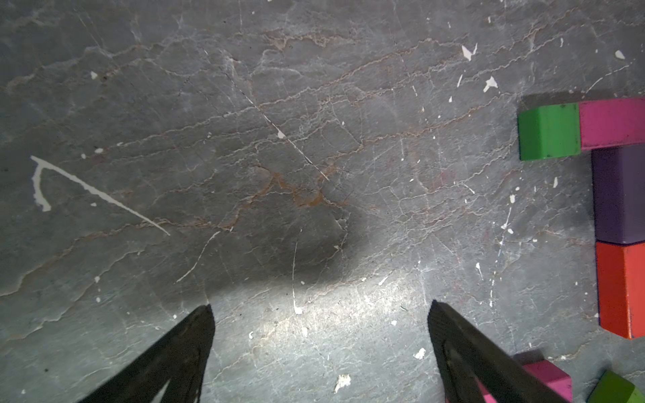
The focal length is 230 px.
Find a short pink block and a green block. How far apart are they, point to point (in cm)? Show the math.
Short pink block: pixel (543, 370), depth ≈ 15.1 cm
Green block: pixel (547, 125), depth ≈ 13.8 cm
Difference in the image plane ≈ 15.1 cm
Depth difference = 15.1 - 13.8 = 1.3 cm
Total distance = √(difference in the image plane² + depth difference²) = √(15.1² + 1.3²) = 15.2 cm
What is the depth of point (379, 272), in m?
0.138
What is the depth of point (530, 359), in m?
0.158
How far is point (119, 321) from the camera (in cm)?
11.6
